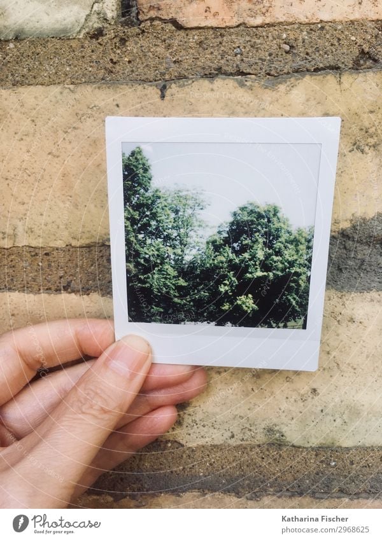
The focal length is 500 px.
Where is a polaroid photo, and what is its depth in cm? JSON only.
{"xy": [222, 237], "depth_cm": 16.9}
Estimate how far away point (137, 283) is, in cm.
17.5
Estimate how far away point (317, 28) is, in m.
0.162
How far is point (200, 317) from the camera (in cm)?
17.5
